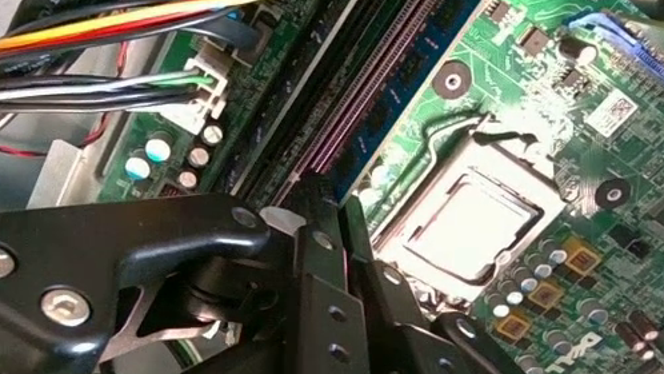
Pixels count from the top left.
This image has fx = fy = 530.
100 mm wide hole, the processor socket at (478,210) pass or not
=> Yep
Tell me the distance from the viewpoint to the motherboard at (516,126). In mm, please.
=> Approximately 172 mm
What depth does the camera see the processor socket at (478,210) at (mm)?
=> Approximately 184 mm
